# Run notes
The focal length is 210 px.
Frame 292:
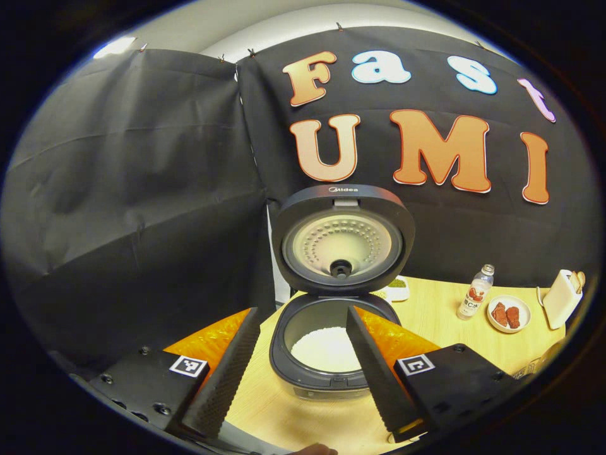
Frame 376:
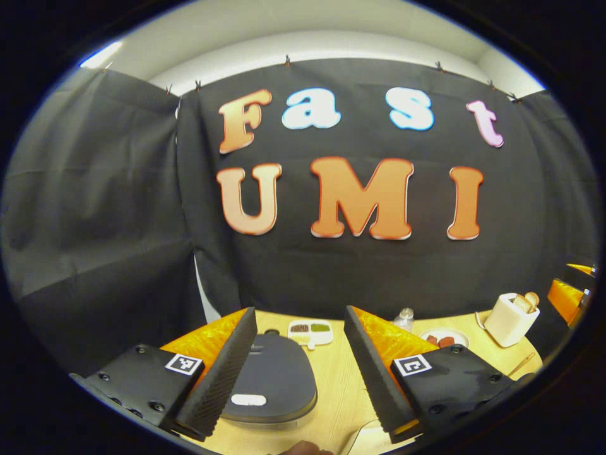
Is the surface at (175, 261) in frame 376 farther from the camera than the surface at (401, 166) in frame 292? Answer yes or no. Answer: yes
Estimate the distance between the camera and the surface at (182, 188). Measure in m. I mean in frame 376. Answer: roughly 0.914 metres
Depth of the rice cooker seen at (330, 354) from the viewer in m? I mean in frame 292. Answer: roughly 0.329 metres
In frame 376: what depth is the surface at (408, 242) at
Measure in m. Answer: roughly 0.611 metres
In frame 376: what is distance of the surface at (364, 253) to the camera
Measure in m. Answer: roughly 0.673 metres
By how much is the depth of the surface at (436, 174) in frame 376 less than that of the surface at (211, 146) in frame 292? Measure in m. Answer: 0.207 metres
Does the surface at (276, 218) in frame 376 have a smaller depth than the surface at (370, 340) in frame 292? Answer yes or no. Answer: no
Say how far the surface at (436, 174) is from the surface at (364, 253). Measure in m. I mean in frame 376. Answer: roughly 0.407 metres
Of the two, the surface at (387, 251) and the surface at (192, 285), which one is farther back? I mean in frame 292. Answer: the surface at (192, 285)
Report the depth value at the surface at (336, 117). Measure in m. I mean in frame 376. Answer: roughly 0.644 metres
